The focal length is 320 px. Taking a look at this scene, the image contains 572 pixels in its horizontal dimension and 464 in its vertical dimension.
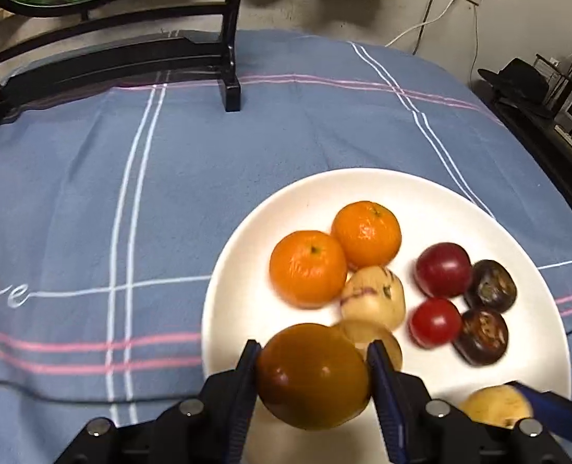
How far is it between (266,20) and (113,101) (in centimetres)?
75.8

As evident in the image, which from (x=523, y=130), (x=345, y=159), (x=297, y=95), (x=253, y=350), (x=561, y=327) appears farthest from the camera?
(x=523, y=130)

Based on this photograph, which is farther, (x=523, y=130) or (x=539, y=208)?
(x=523, y=130)

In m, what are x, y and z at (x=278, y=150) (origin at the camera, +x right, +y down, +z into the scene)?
(-0.007, -0.075, 0.289)

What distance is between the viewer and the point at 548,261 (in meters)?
0.25

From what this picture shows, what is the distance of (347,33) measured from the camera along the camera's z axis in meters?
0.91

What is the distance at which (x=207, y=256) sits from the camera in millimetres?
206

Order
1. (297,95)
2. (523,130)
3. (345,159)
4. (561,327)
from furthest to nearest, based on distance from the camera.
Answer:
1. (523,130)
2. (297,95)
3. (345,159)
4. (561,327)

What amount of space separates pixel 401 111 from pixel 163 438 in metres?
0.40

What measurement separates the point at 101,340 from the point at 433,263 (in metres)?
0.21

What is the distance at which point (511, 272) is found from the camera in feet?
0.70

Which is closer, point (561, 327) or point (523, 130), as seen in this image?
point (561, 327)

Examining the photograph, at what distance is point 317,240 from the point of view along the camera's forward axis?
17.7 centimetres

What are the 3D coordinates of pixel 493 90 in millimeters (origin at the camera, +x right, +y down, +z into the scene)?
(788, -582, 974)

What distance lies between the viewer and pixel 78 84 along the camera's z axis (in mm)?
298

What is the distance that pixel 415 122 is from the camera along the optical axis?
0.35 m

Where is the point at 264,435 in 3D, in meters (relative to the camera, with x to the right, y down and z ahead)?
(-0.012, 0.094, 0.128)

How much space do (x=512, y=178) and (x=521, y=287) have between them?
7.18 inches

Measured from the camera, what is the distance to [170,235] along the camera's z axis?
213mm

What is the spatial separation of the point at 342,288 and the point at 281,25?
98.8 cm

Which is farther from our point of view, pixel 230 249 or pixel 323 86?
pixel 323 86

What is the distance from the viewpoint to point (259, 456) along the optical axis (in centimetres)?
11.4

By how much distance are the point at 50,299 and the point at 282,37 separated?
501 millimetres
